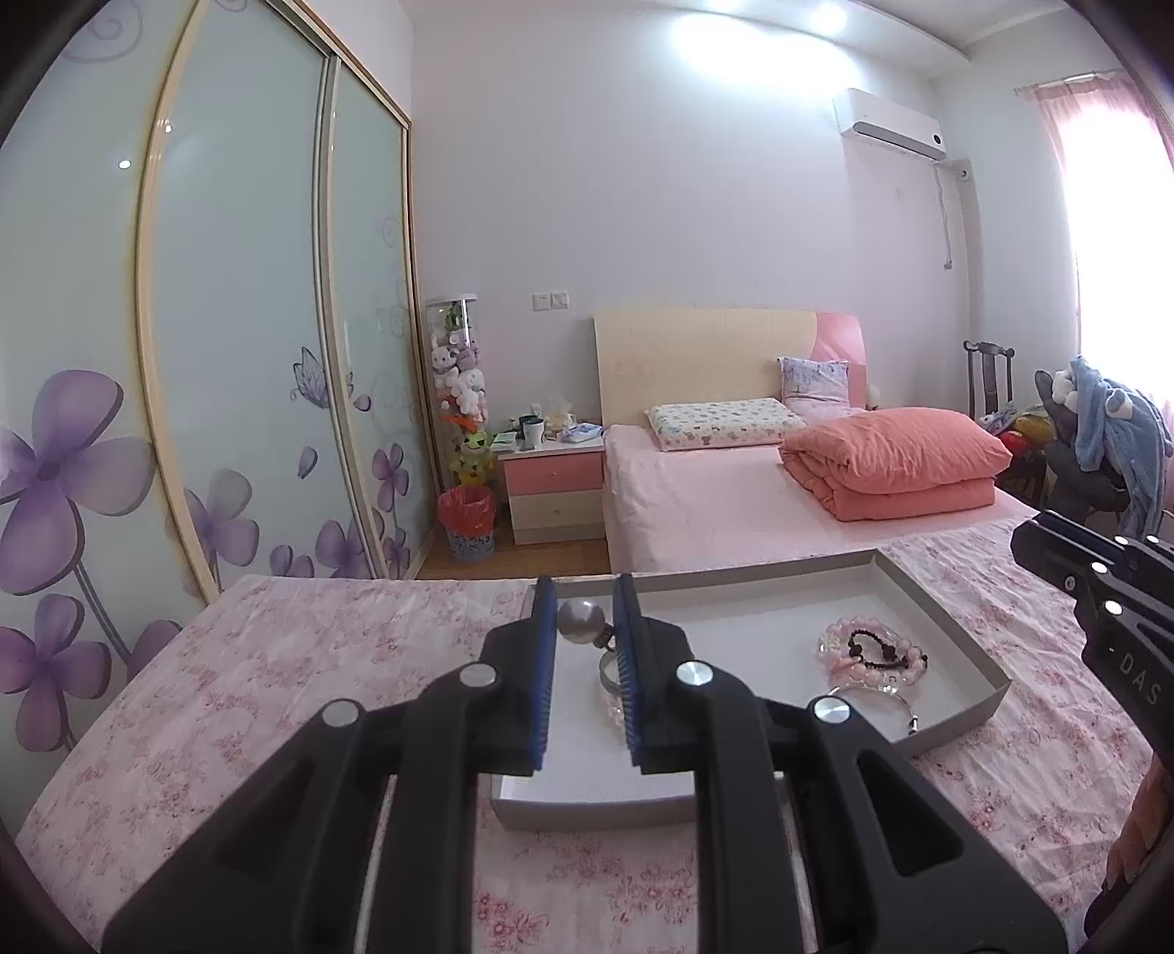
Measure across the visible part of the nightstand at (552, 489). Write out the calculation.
True size ≈ 46.0 cm
Opposite edges: (549, 441), (557, 540)
Size in the image = √((557 - 549)² + (540 - 441)²) = 99 px
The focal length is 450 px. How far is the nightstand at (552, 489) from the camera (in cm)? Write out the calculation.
Distance from the camera = focal length × true size / size in the image = 450 × 46.0 / 99 = 209.1 cm
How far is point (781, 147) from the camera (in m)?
1.811
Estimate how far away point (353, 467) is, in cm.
142.7
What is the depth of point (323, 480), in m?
1.264
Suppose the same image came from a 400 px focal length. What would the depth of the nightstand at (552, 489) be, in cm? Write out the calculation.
Distance from the camera = focal length × true size / size in the image = 400 × 46.0 / 99 = 185.9 cm
